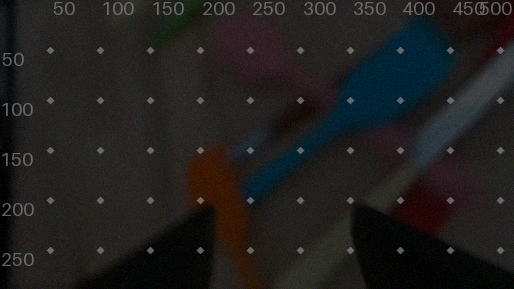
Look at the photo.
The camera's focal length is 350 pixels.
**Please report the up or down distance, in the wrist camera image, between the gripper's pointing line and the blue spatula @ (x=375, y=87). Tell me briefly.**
About 2.5 cm up.

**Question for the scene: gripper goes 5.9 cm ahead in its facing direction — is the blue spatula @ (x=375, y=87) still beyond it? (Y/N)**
Y.

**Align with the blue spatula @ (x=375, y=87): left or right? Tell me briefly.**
Right for the blue spatula @ (x=375, y=87).

